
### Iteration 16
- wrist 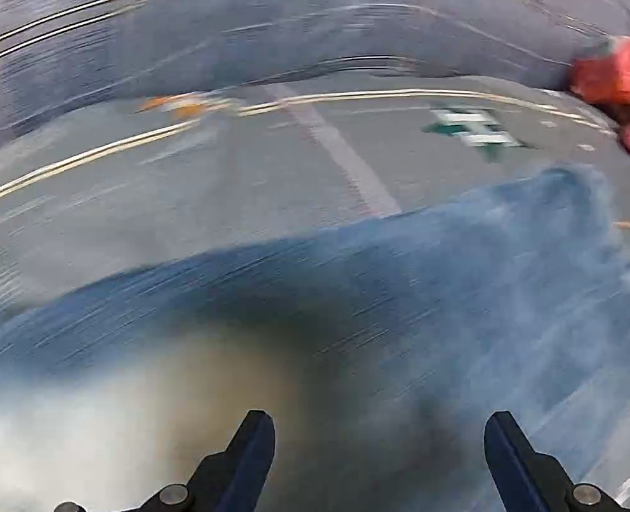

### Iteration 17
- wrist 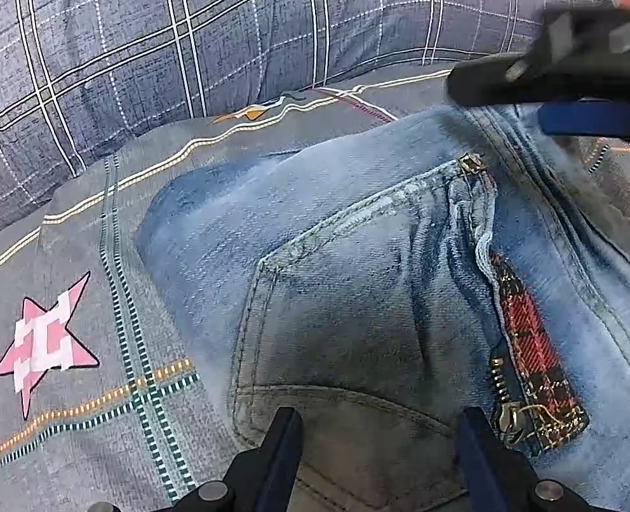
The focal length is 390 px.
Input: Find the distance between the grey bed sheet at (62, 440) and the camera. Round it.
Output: Approx. 16 centimetres.
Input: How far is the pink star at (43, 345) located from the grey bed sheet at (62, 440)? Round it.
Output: Approx. 7 centimetres.
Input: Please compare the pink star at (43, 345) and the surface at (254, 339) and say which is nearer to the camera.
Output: The surface at (254, 339).
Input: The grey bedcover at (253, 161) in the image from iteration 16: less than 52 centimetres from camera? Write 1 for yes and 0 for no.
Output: 1
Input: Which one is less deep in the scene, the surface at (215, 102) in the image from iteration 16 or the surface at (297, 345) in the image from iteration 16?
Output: The surface at (297, 345) in the image from iteration 16.
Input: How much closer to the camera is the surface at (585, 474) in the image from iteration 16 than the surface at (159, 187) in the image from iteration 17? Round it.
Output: 14 centimetres.
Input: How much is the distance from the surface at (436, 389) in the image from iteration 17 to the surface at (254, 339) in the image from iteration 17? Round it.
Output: Approx. 6 centimetres.
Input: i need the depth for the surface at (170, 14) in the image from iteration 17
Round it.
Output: Approx. 32 centimetres.
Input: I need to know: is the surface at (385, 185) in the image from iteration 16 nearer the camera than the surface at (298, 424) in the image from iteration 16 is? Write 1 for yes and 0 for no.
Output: 0
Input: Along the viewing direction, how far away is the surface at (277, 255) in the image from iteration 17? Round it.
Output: Approx. 14 centimetres.
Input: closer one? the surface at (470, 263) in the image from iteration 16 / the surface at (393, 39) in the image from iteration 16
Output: The surface at (470, 263) in the image from iteration 16.
